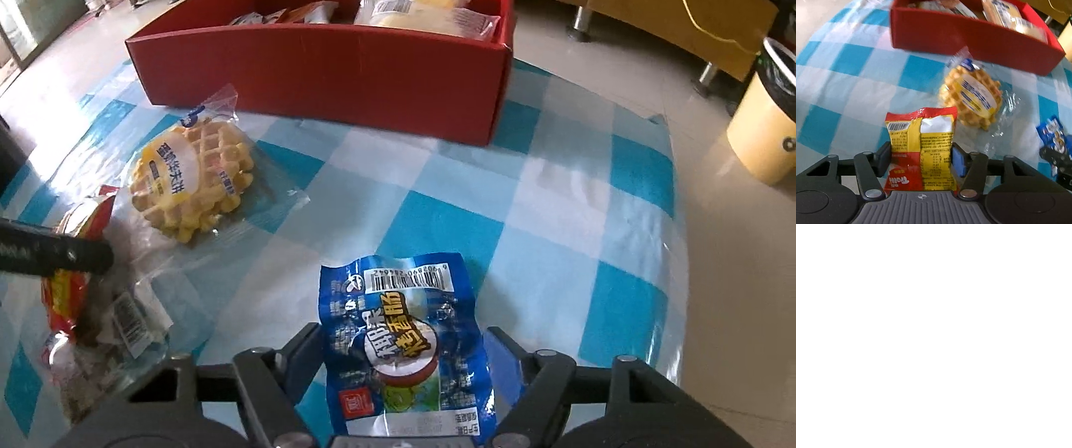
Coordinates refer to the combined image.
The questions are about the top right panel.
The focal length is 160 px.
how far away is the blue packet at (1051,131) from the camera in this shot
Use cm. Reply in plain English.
The distance between the lens and the blue packet at (1051,131) is 18.9 centimetres.
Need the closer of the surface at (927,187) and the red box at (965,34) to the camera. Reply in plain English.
Between the surface at (927,187) and the red box at (965,34), the one more in the foreground is the surface at (927,187).
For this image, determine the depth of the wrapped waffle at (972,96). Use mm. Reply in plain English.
The depth of the wrapped waffle at (972,96) is 176 millimetres.
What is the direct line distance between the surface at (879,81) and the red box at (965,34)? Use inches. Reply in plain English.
The distance separating the surface at (879,81) and the red box at (965,34) is roughly 5.0 inches.
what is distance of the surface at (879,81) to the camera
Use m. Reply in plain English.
The depth of the surface at (879,81) is 0.197 metres.
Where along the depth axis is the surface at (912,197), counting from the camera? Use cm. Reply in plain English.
The depth of the surface at (912,197) is 5.9 centimetres.
